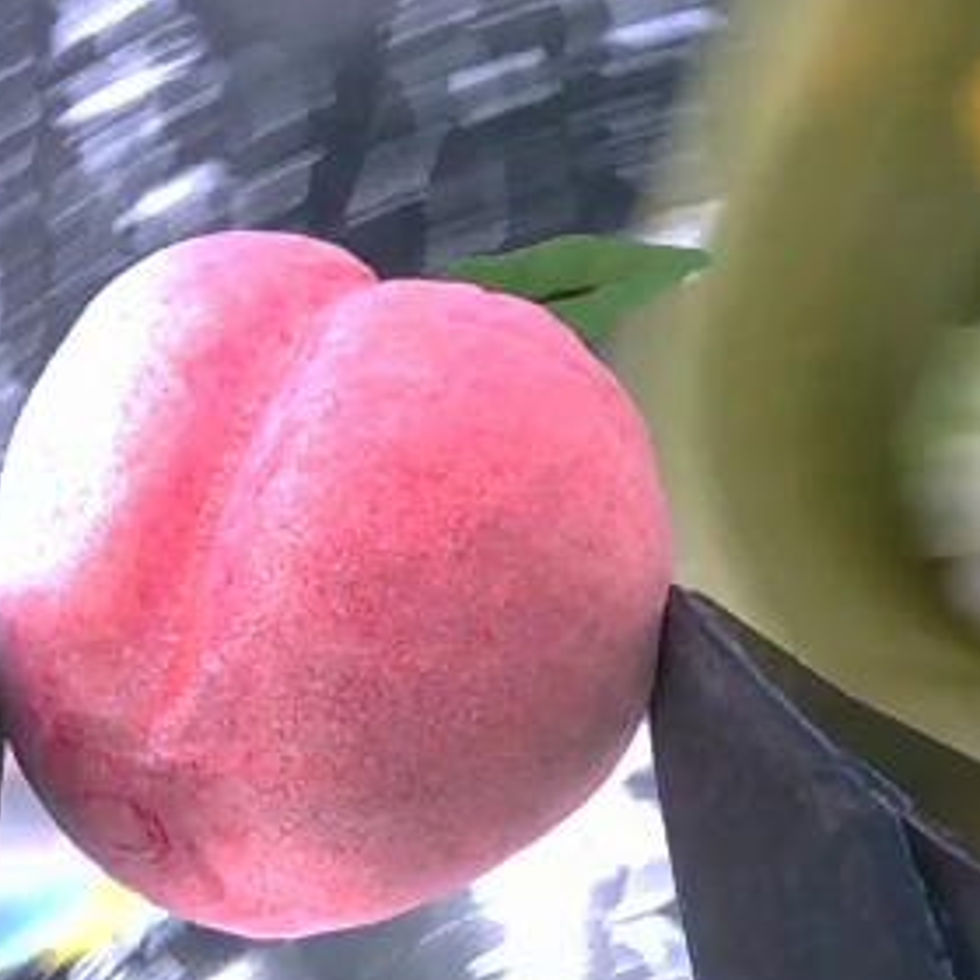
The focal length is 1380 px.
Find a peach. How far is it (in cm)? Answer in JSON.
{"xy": [330, 530], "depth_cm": 11.9}
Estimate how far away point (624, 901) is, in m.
0.444
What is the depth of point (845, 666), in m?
0.284
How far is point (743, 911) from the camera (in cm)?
11.0
